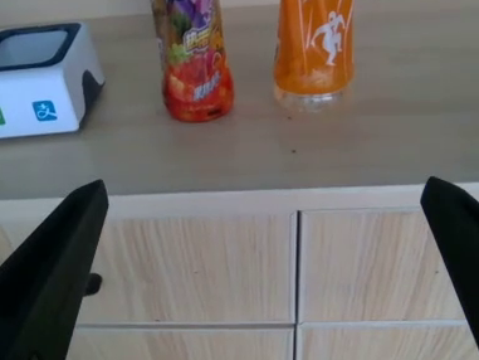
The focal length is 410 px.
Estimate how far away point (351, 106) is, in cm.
35.5
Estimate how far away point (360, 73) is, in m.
0.41
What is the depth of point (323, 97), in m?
0.34
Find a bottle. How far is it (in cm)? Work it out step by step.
Location: (316, 22)
Endpoints: (278, 47), (352, 47)
Size in pixels = 352 − 278 = 74 px
Real size ≈ 5.9 cm
Depth = focal length × real size / size in pixels = 410 × 5.9 / 74 = 32.7 cm
